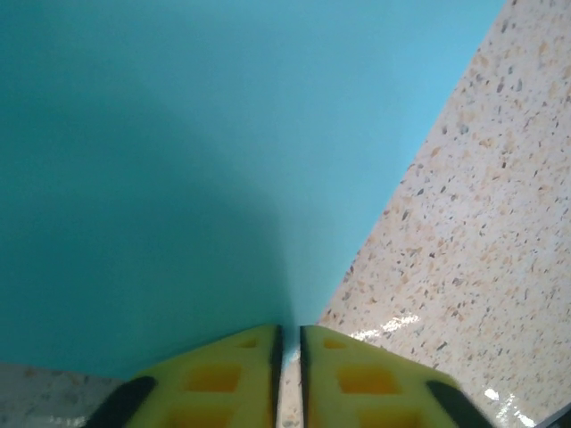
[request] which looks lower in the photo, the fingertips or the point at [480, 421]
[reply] The point at [480, 421]
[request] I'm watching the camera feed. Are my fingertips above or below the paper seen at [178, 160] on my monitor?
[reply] Below
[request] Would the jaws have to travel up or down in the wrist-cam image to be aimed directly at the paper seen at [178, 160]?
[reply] Up
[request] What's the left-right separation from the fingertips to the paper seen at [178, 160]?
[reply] Left: 2.2 cm
